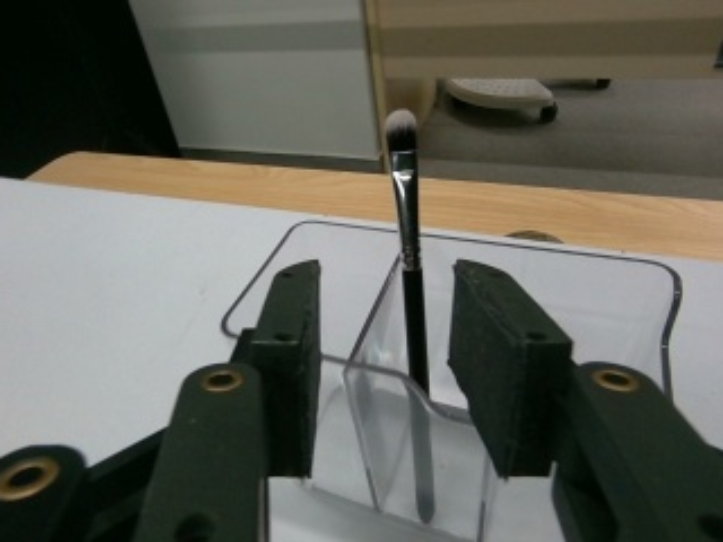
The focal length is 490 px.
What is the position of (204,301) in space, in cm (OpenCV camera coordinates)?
(-10.2, 2.0, 31.5)

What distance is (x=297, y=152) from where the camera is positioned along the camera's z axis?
5.347 ft

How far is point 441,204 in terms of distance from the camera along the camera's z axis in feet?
1.306

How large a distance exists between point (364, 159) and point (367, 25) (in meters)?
0.394

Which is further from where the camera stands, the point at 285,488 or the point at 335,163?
the point at 335,163

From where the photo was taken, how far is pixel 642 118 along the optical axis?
166.9 centimetres

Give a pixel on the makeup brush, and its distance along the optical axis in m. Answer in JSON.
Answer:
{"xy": [407, 242], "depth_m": 0.168}

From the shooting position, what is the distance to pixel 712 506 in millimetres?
50

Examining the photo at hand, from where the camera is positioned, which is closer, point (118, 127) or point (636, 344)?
point (636, 344)

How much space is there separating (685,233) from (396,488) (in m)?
0.278

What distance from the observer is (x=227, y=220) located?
38.7 cm

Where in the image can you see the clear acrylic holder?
(590, 296)

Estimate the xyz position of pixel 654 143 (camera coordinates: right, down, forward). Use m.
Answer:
(0.902, -0.395, 1.539)

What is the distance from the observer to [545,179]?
146.9 cm

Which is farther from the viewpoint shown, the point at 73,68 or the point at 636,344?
the point at 73,68

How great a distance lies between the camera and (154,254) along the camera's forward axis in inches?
14.32

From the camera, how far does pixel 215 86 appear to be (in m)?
1.566

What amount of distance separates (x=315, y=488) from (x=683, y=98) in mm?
2031

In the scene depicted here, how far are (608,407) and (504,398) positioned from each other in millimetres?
19
